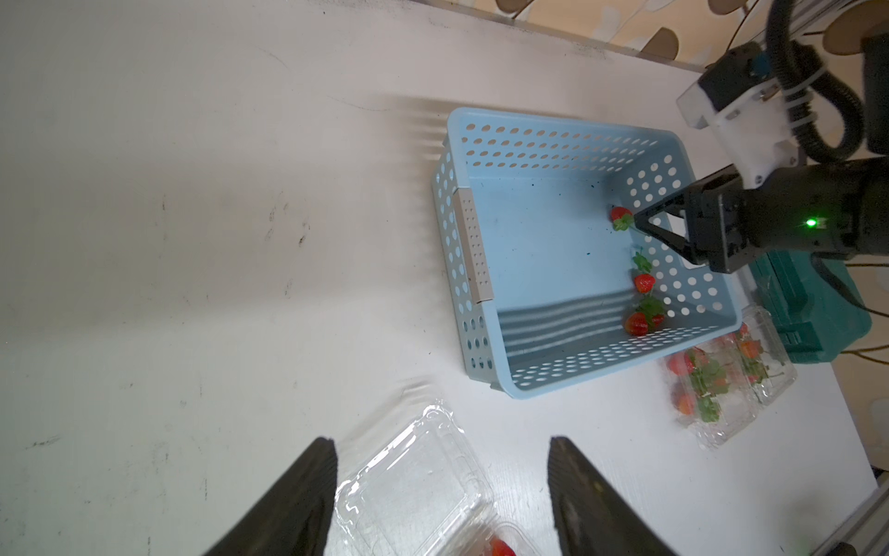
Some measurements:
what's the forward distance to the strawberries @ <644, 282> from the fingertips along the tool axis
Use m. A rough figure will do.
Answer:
0.27 metres.
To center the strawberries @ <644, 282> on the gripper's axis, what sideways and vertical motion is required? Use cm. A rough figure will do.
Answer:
It's 24 centimetres to the right and 9 centimetres down.
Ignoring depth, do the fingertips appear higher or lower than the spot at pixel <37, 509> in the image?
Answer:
In the image, the fingertips appear higher than the spot at pixel <37, 509>.
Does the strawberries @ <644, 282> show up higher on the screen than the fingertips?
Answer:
Yes.
